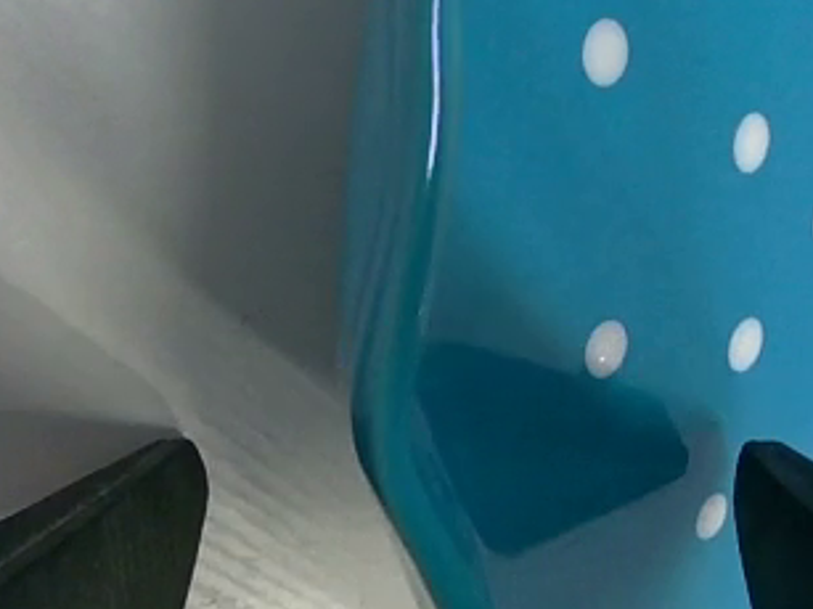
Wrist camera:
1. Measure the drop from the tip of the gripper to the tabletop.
around 0.024 meters
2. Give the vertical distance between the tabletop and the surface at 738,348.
around 0.017 meters
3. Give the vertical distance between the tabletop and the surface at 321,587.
around 0.000 meters
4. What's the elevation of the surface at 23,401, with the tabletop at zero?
around 0.000 meters
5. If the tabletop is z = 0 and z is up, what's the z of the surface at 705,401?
around 0.019 meters
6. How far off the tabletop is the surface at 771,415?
around 0.020 meters
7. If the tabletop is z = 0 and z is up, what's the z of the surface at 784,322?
around 0.015 meters
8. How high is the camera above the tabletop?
around 0.129 meters
